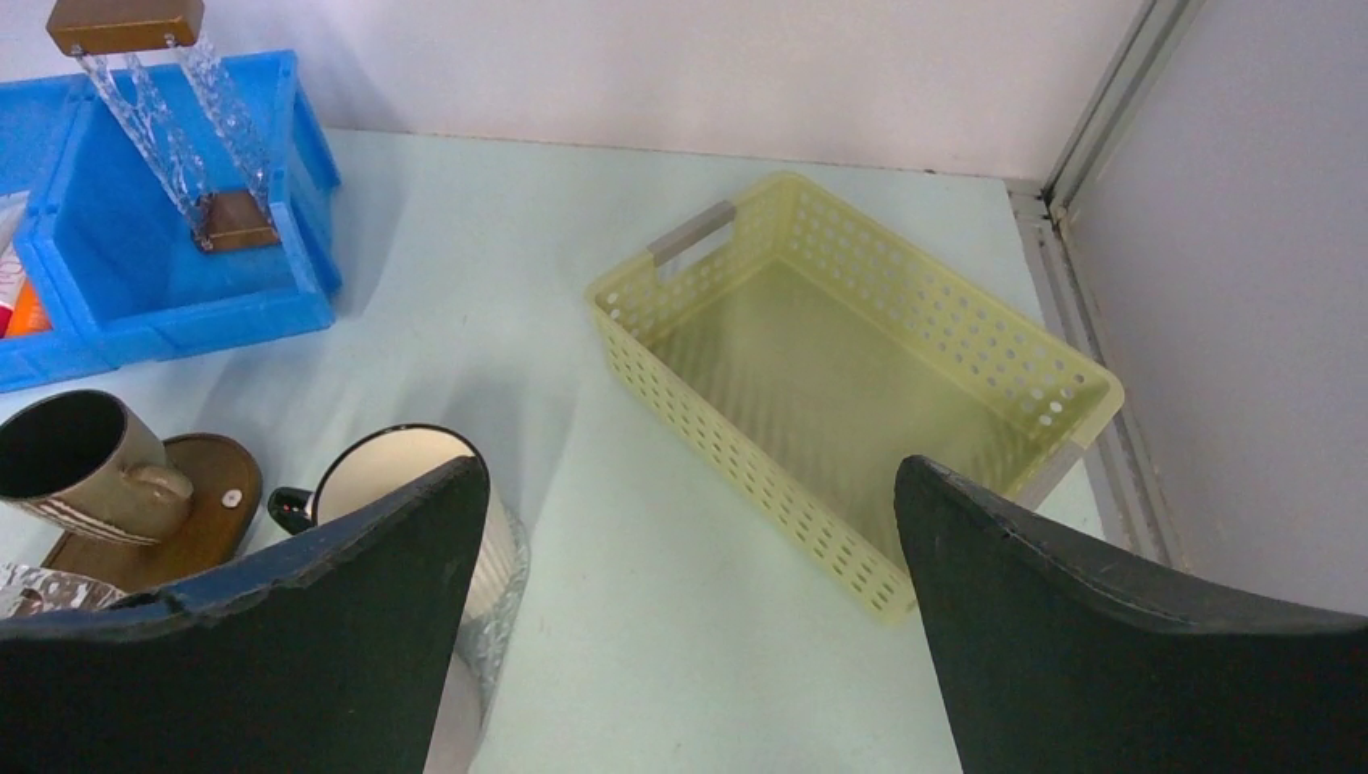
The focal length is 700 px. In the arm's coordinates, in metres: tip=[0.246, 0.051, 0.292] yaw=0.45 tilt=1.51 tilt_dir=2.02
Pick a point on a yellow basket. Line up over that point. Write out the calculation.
Yellow basket: at (810, 347)
Going straight down, the gripper lands at: (692, 725)
Error right in the image ≈ 0.094 m
Error up in the image ≈ 0.270 m
Image right, in the arm's axes = (cos(yaw), sin(yaw)) = (cos(0.45), sin(0.45)) = (0.900, 0.435)
Image up, in the arm's axes = (-sin(yaw), cos(yaw)) = (-0.435, 0.900)
Move = error right * image right + error up * image up = 0.094 * (0.900, 0.435) + 0.270 * (-0.435, 0.900) = (-0.033, 0.284) m
New position = tip + move = (0.246, 0.051) + (-0.033, 0.284) = (0.213, 0.335) m
Distance to move = sqrt((-0.033)^2 + 0.284^2) = 0.286 m
Already lined up (within 0.02 m)? 0.286 >= 0.02, so no
